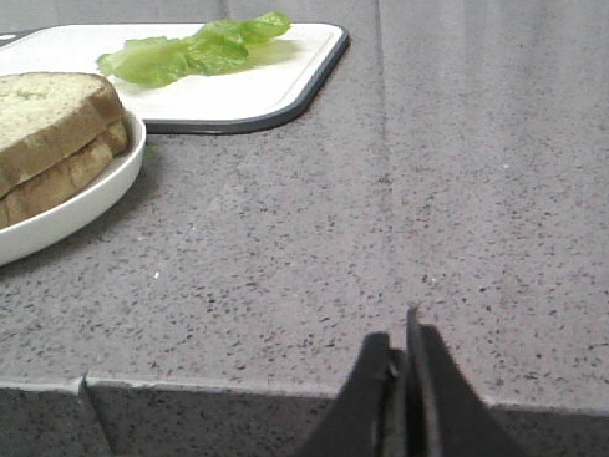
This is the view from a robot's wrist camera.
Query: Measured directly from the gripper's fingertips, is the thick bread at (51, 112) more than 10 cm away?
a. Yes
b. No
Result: a.
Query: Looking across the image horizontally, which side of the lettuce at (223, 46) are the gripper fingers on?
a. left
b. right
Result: b.
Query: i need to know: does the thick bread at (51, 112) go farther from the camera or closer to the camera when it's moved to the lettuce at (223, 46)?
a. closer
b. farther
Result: b.
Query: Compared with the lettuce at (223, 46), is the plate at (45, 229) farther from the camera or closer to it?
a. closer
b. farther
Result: a.
